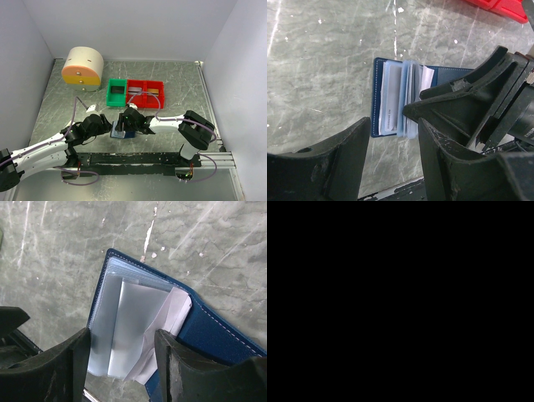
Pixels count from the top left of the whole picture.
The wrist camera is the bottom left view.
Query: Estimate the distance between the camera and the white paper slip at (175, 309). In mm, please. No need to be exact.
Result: 133 mm or so.
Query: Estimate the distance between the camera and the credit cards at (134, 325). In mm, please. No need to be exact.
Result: 140 mm or so.
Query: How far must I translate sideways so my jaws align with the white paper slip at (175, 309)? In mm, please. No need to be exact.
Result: About 36 mm to the right, I think.
